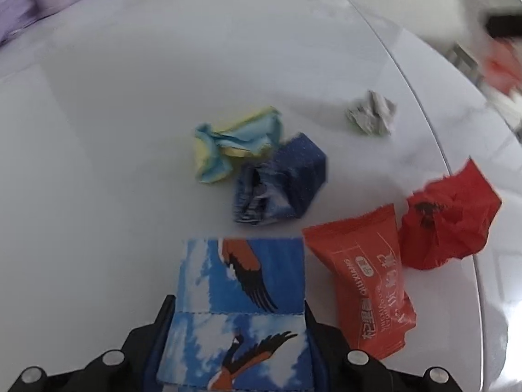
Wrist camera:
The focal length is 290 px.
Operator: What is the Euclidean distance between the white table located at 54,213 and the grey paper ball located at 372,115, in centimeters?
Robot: 22.6 centimeters.
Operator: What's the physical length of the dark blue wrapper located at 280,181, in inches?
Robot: 2.2 inches.
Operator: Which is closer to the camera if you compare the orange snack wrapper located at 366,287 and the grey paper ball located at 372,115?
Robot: The orange snack wrapper.
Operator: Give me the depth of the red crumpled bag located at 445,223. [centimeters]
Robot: 11.5 centimeters.
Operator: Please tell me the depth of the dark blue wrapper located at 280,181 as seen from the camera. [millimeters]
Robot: 140 millimeters.
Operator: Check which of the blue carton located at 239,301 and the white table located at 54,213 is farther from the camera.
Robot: The white table.
